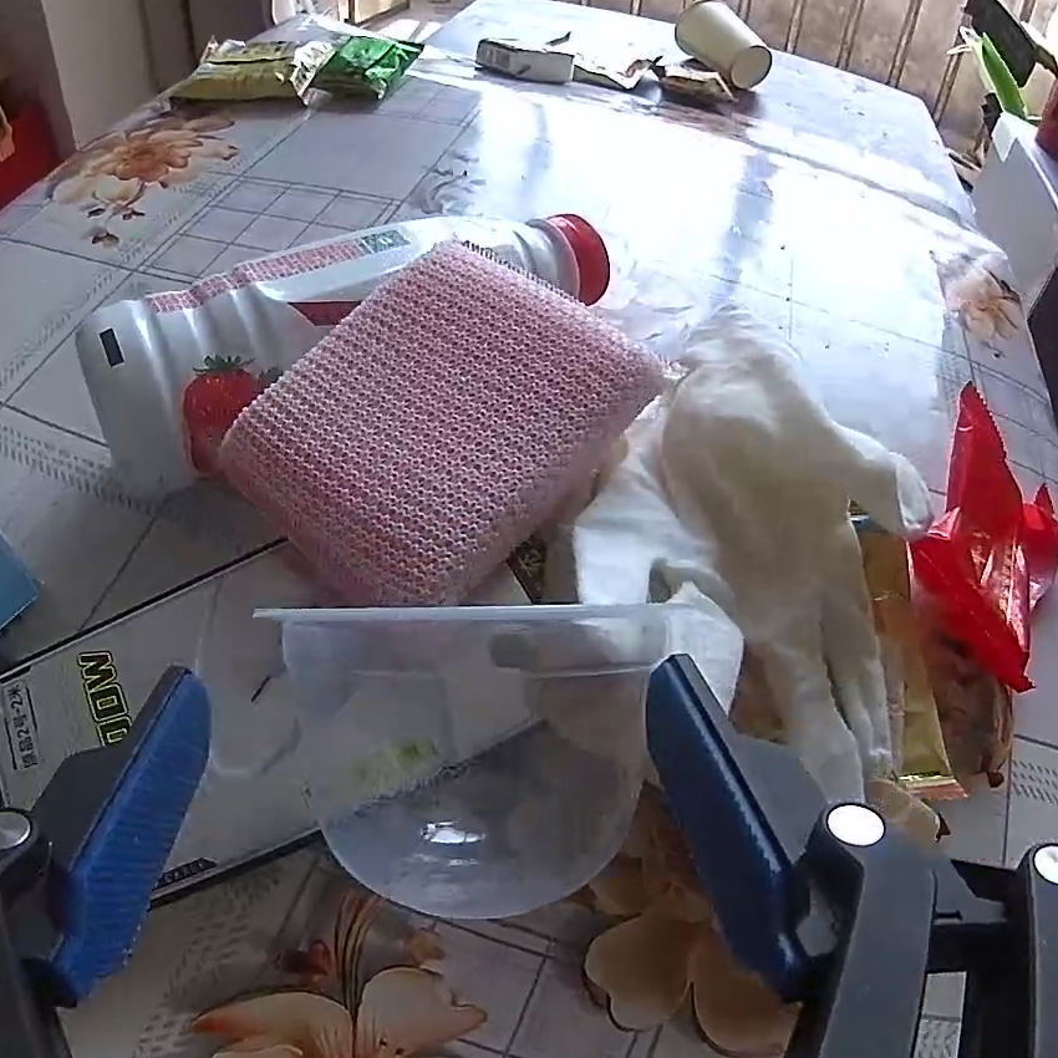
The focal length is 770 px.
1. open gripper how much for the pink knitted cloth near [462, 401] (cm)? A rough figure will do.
10cm
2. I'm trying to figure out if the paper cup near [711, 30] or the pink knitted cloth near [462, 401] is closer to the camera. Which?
the pink knitted cloth
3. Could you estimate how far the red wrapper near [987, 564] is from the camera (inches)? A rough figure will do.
8in
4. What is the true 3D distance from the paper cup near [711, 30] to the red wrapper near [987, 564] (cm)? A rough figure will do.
61cm
